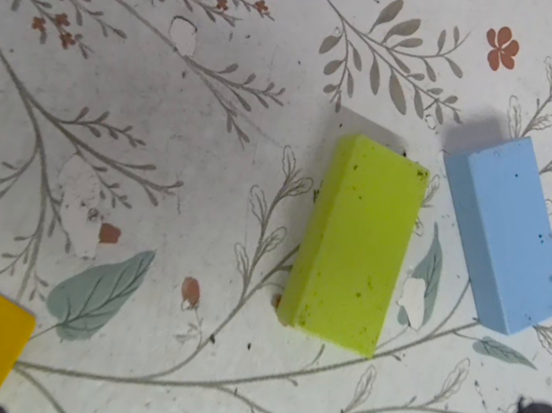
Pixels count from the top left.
Which horizontal direction in the camera image points from the green block seen at [353, 243] toward the light blue block seen at [505, 235]: right or left?
Right.
If a robot that mixes up left and right were told to grab the one on the right in this view, which of the light blue block seen at [505, 235] or the green block seen at [353, 243] would it grab?
The green block.
